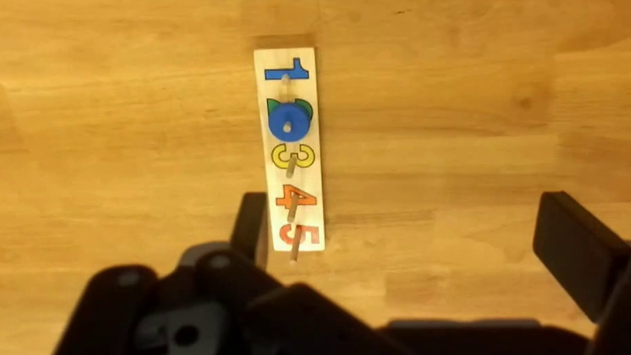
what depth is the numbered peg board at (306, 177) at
Approximately 0.503 m
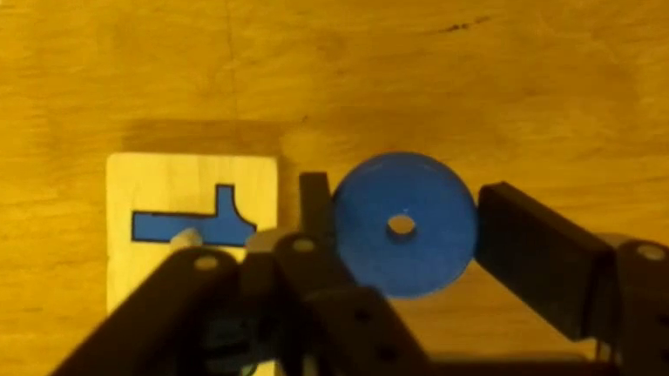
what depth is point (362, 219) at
Approximately 0.161 m
